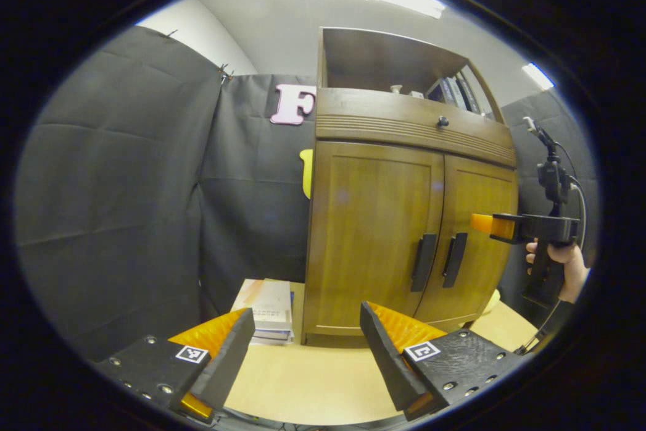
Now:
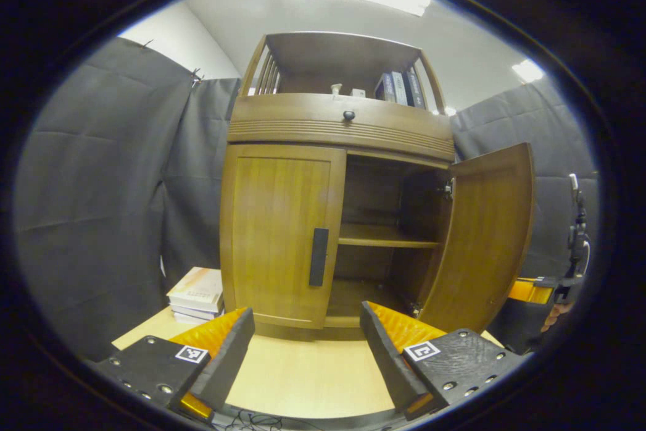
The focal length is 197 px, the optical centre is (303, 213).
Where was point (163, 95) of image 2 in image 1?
[194, 92]
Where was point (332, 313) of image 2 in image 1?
hidden
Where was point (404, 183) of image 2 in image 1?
hidden
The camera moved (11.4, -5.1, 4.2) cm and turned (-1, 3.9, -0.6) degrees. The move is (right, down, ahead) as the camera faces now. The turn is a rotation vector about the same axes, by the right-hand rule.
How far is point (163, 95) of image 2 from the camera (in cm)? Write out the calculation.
In image 1: (194, 92)
Lens distortion: too large to triangulate
Depth ≈ 66.6 cm
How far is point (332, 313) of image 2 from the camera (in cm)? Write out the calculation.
In image 1: hidden, so can't triangulate
Depth ≈ 57.9 cm
